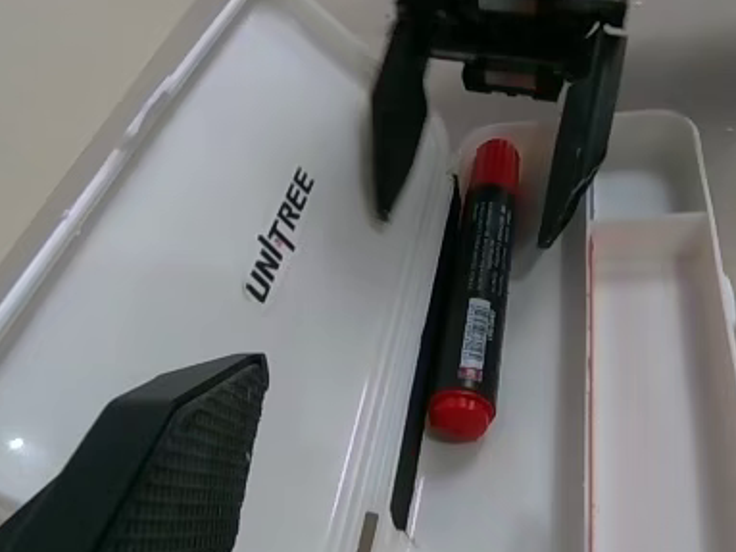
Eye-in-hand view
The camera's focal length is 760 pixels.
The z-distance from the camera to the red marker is 8.8 in.
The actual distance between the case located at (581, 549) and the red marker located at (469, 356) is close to 2.5 in.
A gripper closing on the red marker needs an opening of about 0.7 in.
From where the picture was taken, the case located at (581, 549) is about 7.4 in away.
